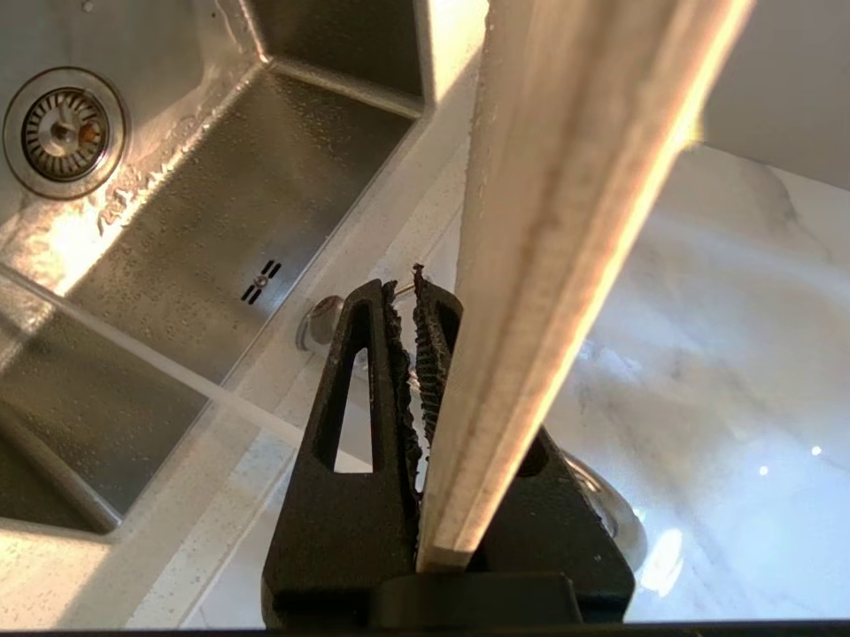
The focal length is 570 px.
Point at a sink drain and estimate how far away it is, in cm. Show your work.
Pixel: (64, 122)
Endpoints: (64, 68), (64, 198)
Span in pixels = 198 − 68 = 130 px
True span ≈ 11.4 cm
Depth = focal length × true span ÷ span in pixels = 570 × 11.4 ÷ 130 = 50.0 cm
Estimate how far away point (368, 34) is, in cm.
56.0
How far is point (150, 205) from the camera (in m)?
0.60
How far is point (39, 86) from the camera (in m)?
0.47
